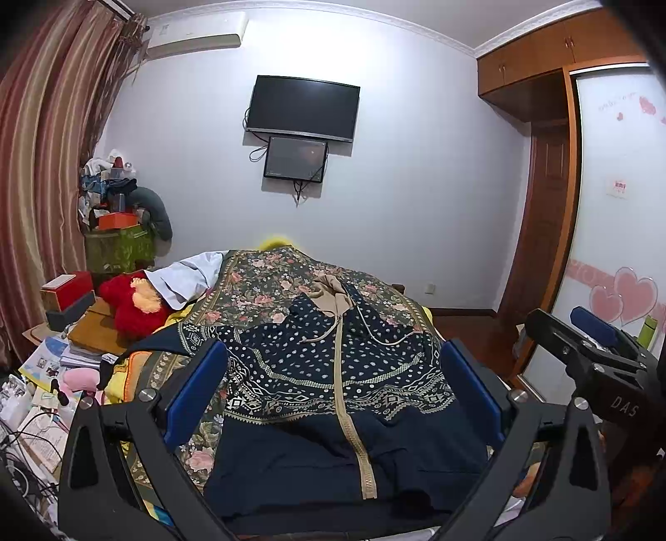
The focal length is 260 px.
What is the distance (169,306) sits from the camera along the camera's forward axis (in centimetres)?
67.7

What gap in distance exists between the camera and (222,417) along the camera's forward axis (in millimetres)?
373

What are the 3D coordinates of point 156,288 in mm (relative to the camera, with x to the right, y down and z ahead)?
(-560, 65, 670)

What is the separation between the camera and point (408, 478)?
19.3 cm

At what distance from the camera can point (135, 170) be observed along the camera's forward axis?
1328 mm

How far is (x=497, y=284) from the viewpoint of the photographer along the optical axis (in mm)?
2239

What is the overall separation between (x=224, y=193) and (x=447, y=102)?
6.325ft

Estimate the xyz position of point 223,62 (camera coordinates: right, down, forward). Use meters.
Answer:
(-0.830, -1.559, 1.331)

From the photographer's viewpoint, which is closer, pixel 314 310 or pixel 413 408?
pixel 413 408

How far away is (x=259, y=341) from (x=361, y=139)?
1597 millimetres

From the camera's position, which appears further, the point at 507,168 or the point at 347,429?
the point at 507,168

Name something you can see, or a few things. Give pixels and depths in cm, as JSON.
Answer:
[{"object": "navy hooded jacket", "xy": [333, 387], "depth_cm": 44.5}, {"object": "red plush toy", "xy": [133, 302], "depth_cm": 57.8}, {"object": "white cloth", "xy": [190, 277], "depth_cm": 82.6}, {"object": "wall television", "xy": [303, 108], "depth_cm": 150.6}, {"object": "floral bedspread", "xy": [258, 283], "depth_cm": 90.6}]

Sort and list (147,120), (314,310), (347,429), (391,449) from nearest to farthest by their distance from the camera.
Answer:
(391,449)
(347,429)
(314,310)
(147,120)

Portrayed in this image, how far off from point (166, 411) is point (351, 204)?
1834 mm

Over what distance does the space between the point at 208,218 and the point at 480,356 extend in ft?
7.417

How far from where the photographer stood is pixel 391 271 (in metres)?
2.020

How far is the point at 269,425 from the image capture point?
35.2cm

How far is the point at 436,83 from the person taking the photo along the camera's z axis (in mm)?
1589
